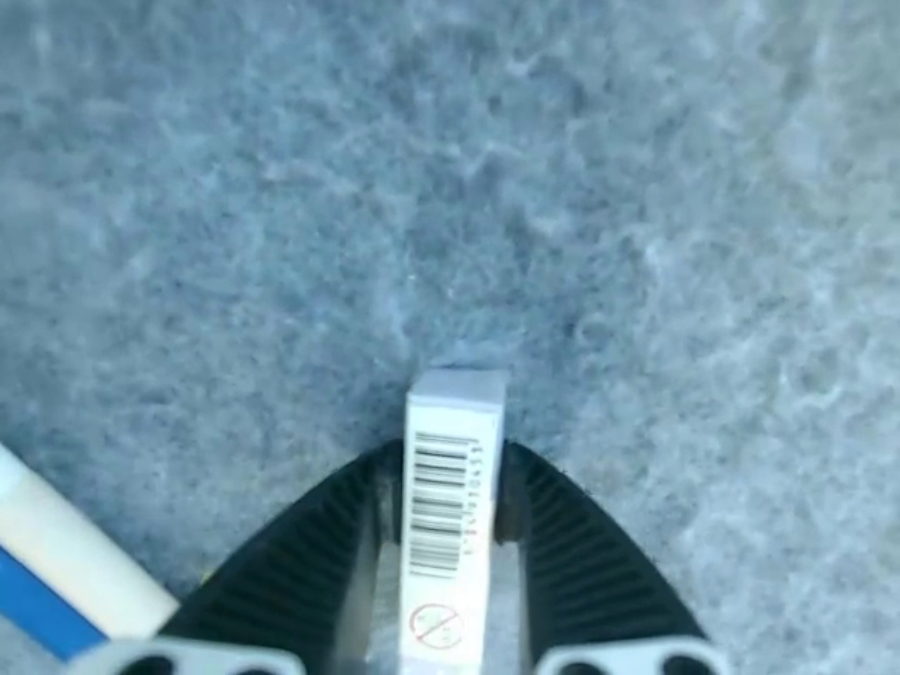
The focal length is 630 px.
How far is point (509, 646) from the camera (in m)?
0.135
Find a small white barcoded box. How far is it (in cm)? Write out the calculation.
Position in the image: (453, 408)
Endpoints: (402, 519), (492, 524)
Apparent size = √((492 - 402)² + (524 - 519)²) = 90 px
Real size ≈ 1.5 cm
Depth = focal length · real size / apparent size = 630 · 1.5 / 90 = 10.5 cm
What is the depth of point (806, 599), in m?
0.132
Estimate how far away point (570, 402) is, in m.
0.117
